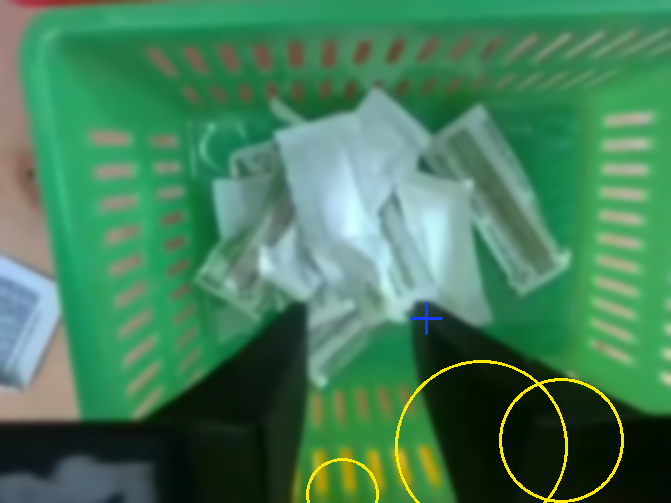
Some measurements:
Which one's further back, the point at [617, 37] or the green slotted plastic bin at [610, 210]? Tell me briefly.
The green slotted plastic bin at [610, 210] lies farther out.
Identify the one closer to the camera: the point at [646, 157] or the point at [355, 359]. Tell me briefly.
That would be the point at [646, 157].
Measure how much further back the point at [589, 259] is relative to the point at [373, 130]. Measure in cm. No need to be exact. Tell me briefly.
by 3 centimetres
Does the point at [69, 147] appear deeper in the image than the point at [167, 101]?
No
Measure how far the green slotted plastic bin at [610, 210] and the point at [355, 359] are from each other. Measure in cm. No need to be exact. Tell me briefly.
Around 9 centimetres, point to point.
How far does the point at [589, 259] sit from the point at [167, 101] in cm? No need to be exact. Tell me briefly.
My estimate is 14 centimetres.
